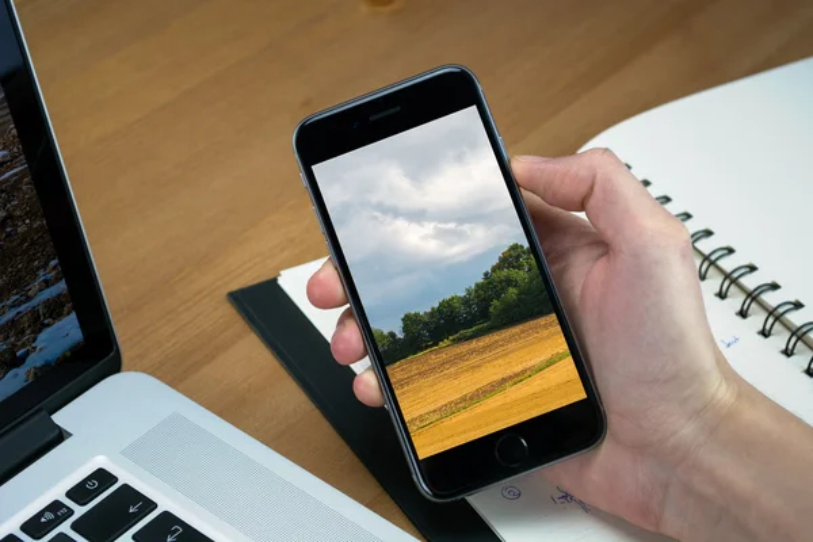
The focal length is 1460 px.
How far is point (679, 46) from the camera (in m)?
0.658
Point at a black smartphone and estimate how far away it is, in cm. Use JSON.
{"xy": [449, 285], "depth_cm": 49.3}
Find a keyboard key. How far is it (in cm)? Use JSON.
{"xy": [91, 487], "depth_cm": 45.4}
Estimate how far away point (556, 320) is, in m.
0.497
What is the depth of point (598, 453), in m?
0.501
